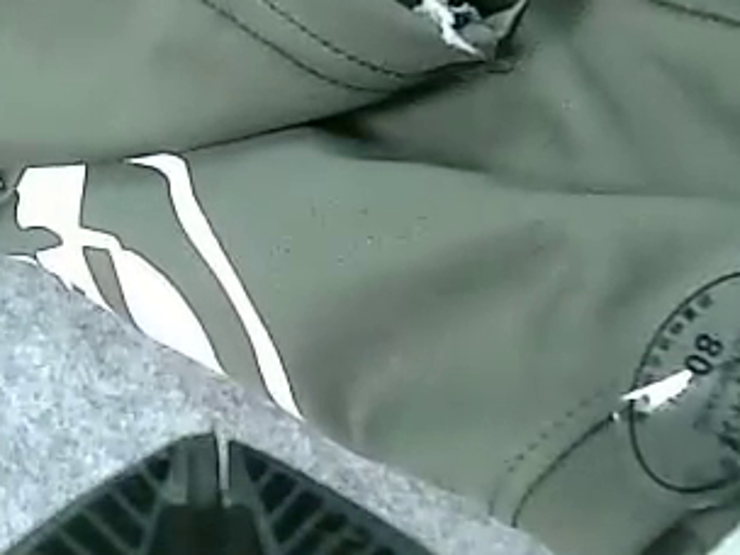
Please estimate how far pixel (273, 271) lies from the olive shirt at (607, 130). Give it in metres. 0.061 m.
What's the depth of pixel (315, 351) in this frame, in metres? 0.191 m.
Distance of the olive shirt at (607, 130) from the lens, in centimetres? 18.9 cm.
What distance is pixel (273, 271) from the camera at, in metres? 0.190 m.
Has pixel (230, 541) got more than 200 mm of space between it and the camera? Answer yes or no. No.
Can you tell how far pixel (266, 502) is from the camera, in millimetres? 119 mm.
